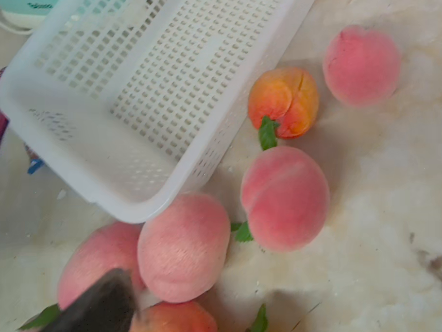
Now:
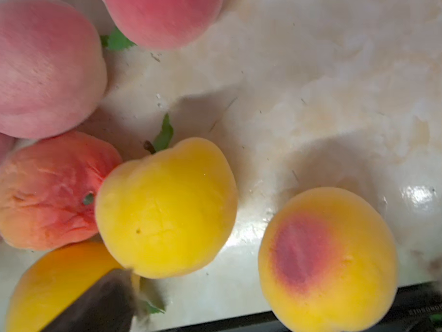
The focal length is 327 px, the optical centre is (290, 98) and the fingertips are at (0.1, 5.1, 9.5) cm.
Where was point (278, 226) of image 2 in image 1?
out of view
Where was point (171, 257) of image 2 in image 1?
out of view
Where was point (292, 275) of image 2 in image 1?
out of view
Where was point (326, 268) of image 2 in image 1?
out of view
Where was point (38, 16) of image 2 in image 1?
[204, 213]
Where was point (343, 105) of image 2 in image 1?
out of view
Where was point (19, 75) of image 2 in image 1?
[183, 256]
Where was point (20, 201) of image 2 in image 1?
out of view
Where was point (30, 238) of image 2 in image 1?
out of view
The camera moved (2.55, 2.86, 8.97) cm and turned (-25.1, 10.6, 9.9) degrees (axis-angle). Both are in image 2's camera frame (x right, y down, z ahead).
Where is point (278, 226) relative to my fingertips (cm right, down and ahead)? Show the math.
Same point in image 1: out of view, so can't triangulate
Estimated depth ≈ 19.2 cm
Right of the camera ≈ -0.7 cm
Down from the camera ≈ 7.0 cm
Offset = (right, down, depth) - fingertips = (-0.7, 7.0, 19.2) - (0.1, 5.1, 9.5) = (-0.8, 1.9, 9.7) cm
Would the fingertips close on that exact spot? no
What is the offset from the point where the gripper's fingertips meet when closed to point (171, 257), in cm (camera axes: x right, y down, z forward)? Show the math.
Same point in image 1: out of view, so can't triangulate
Estimated depth ≈ 18.7 cm
Right of the camera ≈ -6.8 cm
Down from the camera ≈ 8.5 cm
Offset = (right, down, depth) - fingertips = (-6.8, 8.5, 18.7) - (0.1, 5.1, 9.5) = (-6.9, 3.4, 9.2) cm
Would the fingertips close on that exact spot? no
